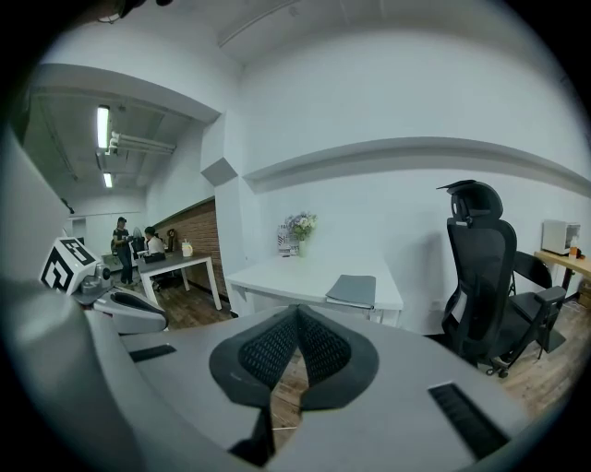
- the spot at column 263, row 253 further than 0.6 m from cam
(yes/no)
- Yes.
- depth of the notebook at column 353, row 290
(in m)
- 0.46 m.
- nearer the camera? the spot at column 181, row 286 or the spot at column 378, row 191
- The spot at column 378, row 191.
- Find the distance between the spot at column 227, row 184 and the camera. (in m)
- 1.21 m.
